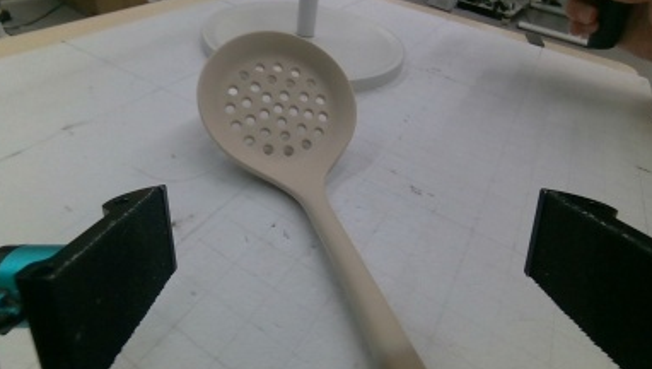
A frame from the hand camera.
From where this photo was taken, how far away is the point at [238, 156]? (Unit: inches)

8.5

nearer the camera? the point at [367, 9] or the point at [46, 58]

point at [46, 58]

How far from the camera would you say the point at [442, 110] is? (Unit: inches)

13.1

Could you estimate how far the point at [261, 175] is from the camera? (Unit: inches)

8.6

camera to the point at [390, 298] distance pls
(Unit: inches)

6.9

